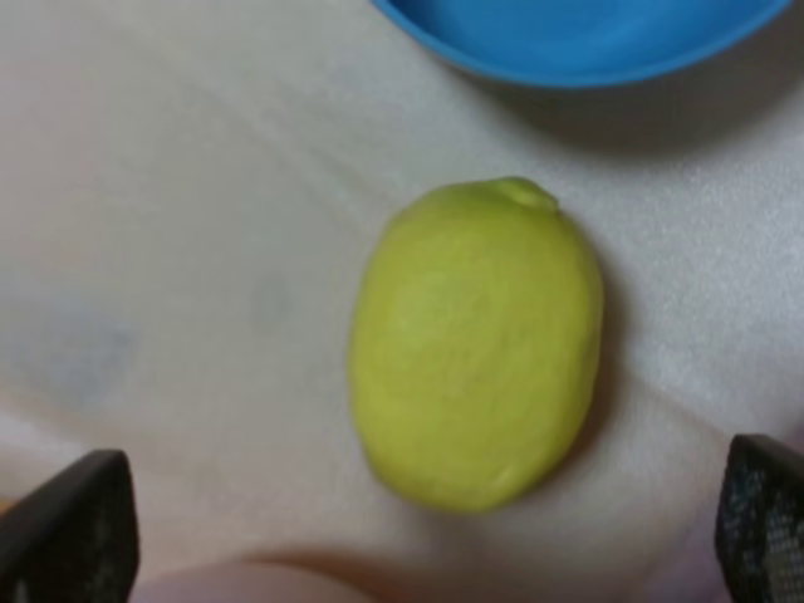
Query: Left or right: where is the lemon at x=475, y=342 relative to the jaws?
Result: Right
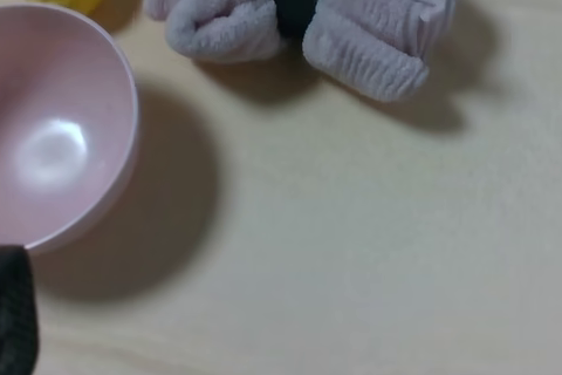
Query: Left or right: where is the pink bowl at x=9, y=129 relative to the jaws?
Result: Left
